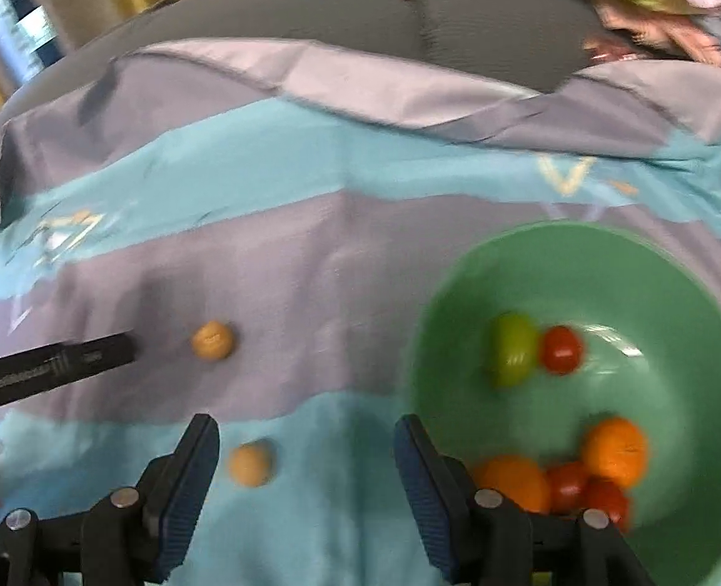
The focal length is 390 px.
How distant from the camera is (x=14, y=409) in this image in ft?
0.693

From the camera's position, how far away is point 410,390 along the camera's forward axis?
0.482ft

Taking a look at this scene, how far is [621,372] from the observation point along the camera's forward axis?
0.208 metres

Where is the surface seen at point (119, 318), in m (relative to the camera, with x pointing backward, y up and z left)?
(-0.287, -0.019, 0.209)

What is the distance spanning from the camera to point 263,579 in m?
0.145

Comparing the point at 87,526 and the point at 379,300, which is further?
the point at 379,300

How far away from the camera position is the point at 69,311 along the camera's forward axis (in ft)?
0.923

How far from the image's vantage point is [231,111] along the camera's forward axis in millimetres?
441

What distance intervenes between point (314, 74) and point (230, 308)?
1.007ft

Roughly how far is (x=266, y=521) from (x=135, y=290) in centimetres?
22.9

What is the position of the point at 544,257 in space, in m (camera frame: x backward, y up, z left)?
(-0.205, 0.022, -0.107)

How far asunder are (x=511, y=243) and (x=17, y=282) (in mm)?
534

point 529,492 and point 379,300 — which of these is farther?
point 379,300

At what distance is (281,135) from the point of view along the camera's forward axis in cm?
42.7

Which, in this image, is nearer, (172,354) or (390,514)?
(390,514)

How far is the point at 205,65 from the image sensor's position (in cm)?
40.3

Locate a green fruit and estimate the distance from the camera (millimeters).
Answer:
(514, 349), 205 millimeters

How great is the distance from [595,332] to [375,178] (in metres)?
0.213

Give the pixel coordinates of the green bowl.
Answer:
[683,324]
